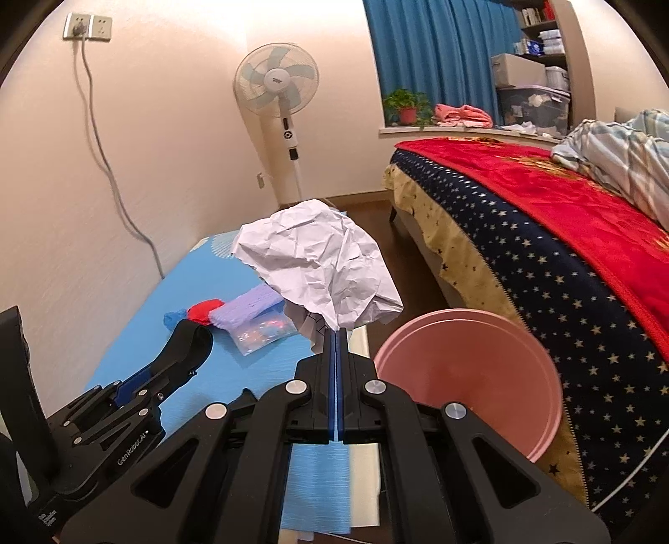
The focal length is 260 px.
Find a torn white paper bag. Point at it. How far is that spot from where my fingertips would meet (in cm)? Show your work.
Where the fingertips would meet: pixel (336, 346), depth ≈ 12.9 cm
Torn white paper bag: pixel (307, 250), depth ≈ 13.4 cm
Forward = object depth − fingertip depth = 13.4 − 12.9 = 0.5 cm
Right of the fingertips ≈ -1.5 cm
Down from the fingertips ≈ -4.9 cm
Total distance = √(forward² + right² + down²) = √(0.5² + (-1.5)² + (-4.9)²) = 5.1 cm
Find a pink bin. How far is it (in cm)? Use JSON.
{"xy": [475, 357], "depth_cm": 34.4}
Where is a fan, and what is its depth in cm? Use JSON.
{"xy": [277, 76], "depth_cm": 95.0}
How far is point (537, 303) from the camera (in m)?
0.26
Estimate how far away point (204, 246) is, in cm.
67.2
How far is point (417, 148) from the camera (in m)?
0.82
